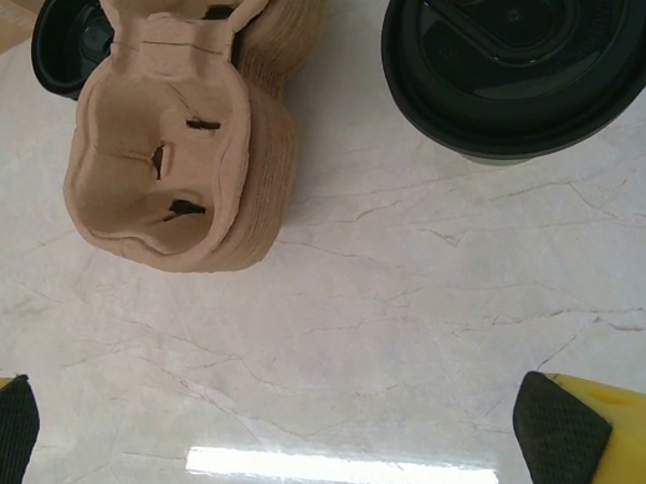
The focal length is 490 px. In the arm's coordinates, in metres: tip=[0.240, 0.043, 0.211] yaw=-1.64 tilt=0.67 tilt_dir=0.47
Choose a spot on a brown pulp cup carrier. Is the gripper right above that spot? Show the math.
Brown pulp cup carrier: at (180, 175)
Going straight down, the gripper lands at: (405, 311)
Error right in the picture ≈ -0.114 m
Error up in the picture ≈ 0.078 m
Picture right, in the arm's axes = (cos(yaw), sin(yaw)) = (cos(-1.64), sin(-1.64)) = (-0.069, -0.998)
Picture up, in the arm's axes = (-sin(yaw), cos(yaw)) = (0.998, -0.069)
Move = error right × picture right + error up × picture up = -0.114 × (-0.069, -0.998) + 0.078 × (0.998, -0.069) = (0.086, 0.108) m
New position = tip + move = (0.240, 0.043) + (0.086, 0.108) = (0.326, 0.151) m
Length of the move = √(0.086² + 0.108²) = 0.138 m
Lined up (within 0.02 m)? 0.138 ≥ 0.02, so no
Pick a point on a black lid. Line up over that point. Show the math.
Black lid: at (72, 35)
Going straight down, the gripper lands at: (405, 311)
Error right in the picture ≈ -0.216 m
Error up in the picture ≈ 0.190 m
Picture right, in the arm's axes = (cos(yaw), sin(yaw)) = (cos(-1.64), sin(-1.64)) = (-0.069, -0.998)
Picture up, in the arm's axes = (-sin(yaw), cos(yaw)) = (0.998, -0.069)
Move = error right × picture right + error up × picture up = -0.216 × (-0.069, -0.998) + 0.190 × (0.998, -0.069) = (0.205, 0.202) m
New position = tip + move = (0.240, 0.043) + (0.205, 0.202) = (0.445, 0.245) m
Length of the move = √(0.205² + 0.202²) = 0.288 m
Lined up to begin with (within 0.02 m)? 0.288 ≥ 0.02, so no
